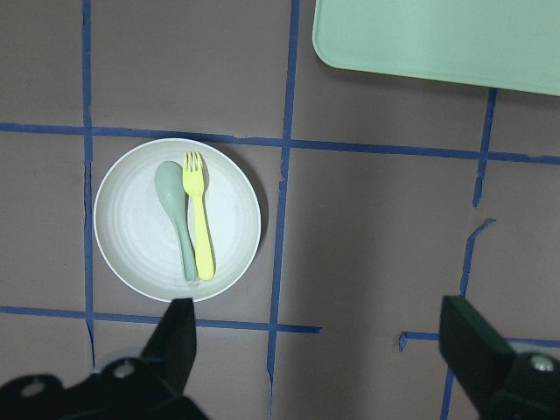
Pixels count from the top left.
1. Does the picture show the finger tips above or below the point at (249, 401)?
Above.
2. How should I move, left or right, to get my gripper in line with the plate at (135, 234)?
Left.
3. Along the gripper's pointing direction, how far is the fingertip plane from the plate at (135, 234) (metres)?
Approx. 0.340 metres.
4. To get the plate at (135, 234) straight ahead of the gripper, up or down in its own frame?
Down.
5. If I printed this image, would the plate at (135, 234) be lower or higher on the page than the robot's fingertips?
Higher.
